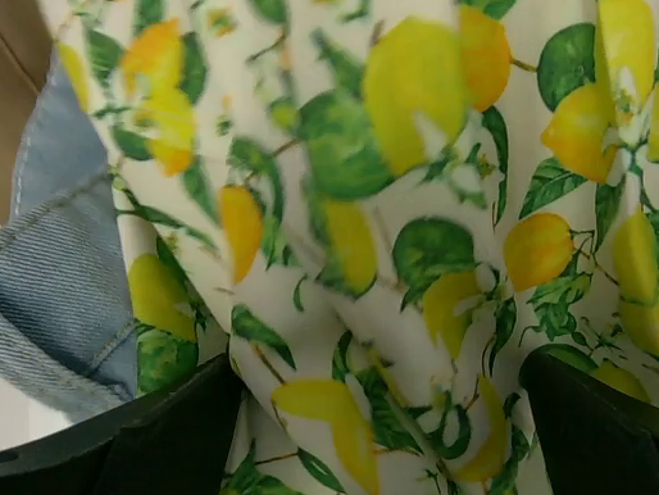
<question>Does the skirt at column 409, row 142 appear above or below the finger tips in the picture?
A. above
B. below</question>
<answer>A.</answer>
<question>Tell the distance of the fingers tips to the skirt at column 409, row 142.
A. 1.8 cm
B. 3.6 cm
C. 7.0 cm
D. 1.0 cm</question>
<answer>C.</answer>
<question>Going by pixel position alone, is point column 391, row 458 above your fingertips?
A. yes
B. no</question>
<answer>B.</answer>
